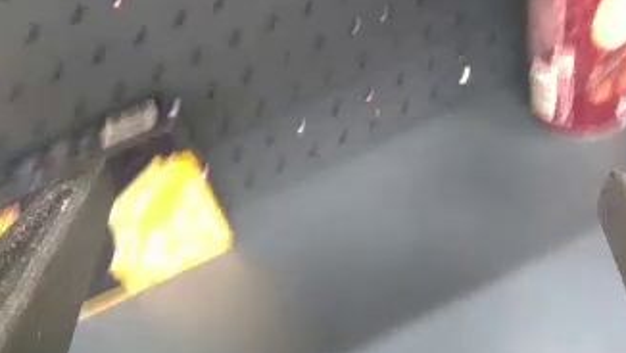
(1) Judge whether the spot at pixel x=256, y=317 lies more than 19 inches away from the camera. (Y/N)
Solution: N
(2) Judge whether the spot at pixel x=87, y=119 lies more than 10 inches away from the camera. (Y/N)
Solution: Y
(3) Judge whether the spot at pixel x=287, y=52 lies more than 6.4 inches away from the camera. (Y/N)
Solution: Y
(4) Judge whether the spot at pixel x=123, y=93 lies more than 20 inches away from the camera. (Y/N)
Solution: N
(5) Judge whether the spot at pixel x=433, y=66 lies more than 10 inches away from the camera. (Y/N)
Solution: Y
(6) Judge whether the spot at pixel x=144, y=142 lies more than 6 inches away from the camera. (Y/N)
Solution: Y
